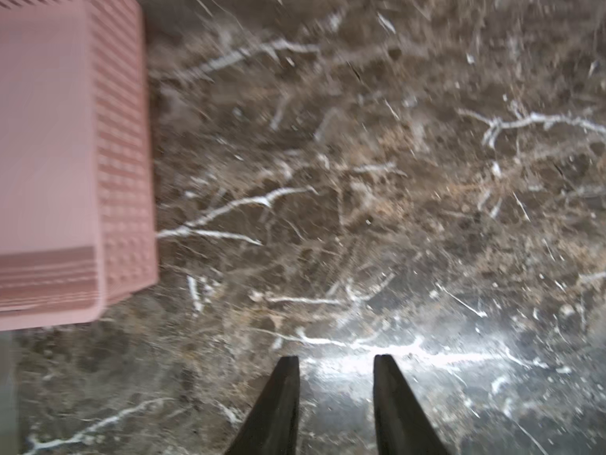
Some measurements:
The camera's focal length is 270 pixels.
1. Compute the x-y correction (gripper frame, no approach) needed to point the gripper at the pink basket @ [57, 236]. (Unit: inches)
Left: 12.7 inches and down: 2.7 inches.
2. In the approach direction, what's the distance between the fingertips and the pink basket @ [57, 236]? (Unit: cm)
About 20.4 centimeters.
